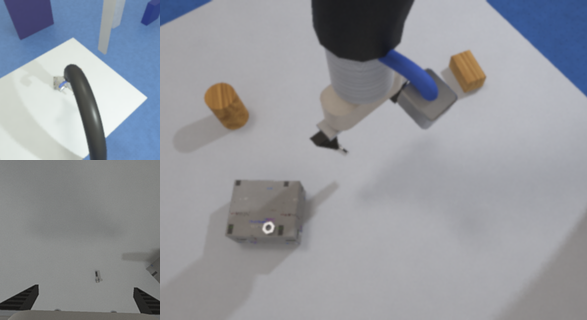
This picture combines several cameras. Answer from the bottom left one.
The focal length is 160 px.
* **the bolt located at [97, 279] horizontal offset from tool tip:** 1.7 cm to the right.
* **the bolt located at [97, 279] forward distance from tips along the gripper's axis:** 10.1 cm.
